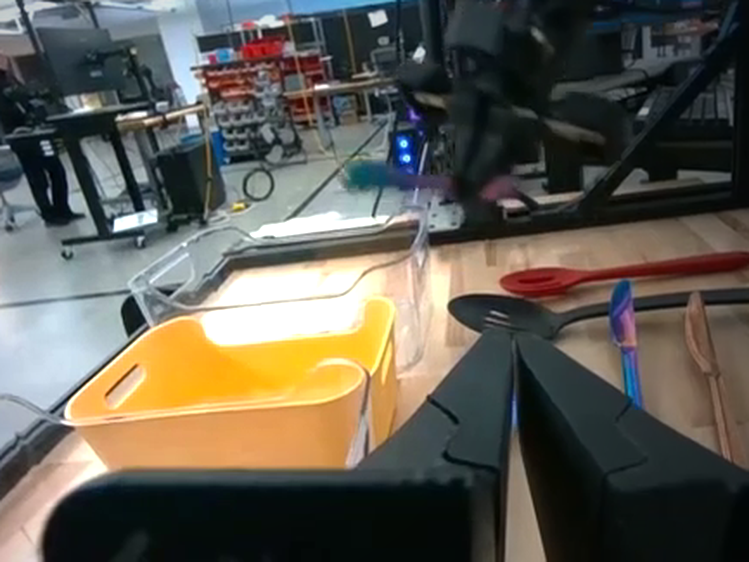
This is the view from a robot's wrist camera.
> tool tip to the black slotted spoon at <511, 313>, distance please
42.2 centimetres.
